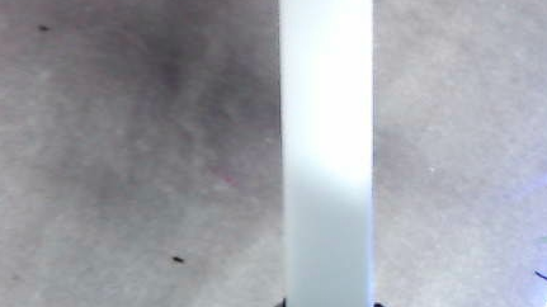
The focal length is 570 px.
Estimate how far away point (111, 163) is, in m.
0.262
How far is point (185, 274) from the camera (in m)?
0.261
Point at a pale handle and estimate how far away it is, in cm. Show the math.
Position in the image: (326, 156)
Endpoints: (283, 206), (370, 206)
Span in the image = 370 − 283 = 87 px
Actual span ≈ 1.7 cm
Distance from the camera = focal length × actual span / span in the image = 570 × 1.7 / 87 = 11.1 cm
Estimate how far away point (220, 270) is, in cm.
25.8
